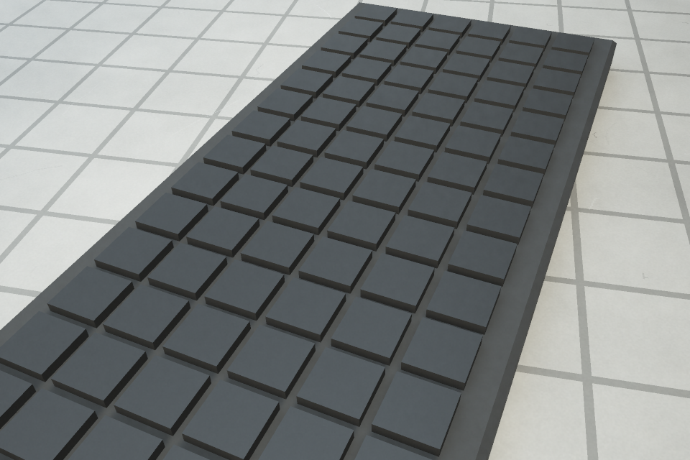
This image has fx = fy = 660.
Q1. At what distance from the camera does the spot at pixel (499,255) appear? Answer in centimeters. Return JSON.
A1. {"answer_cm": 19.1}

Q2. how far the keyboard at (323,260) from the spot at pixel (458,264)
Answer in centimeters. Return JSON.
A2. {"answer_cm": 3.8}

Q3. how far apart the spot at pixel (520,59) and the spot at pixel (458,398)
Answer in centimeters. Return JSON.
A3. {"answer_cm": 17.9}

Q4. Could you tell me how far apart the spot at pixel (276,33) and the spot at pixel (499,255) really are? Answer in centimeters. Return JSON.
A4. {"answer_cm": 21.1}

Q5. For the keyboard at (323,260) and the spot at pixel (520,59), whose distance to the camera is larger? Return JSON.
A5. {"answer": "spot at pixel (520,59)"}

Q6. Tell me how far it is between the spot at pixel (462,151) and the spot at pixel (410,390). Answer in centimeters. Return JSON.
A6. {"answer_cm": 10.4}

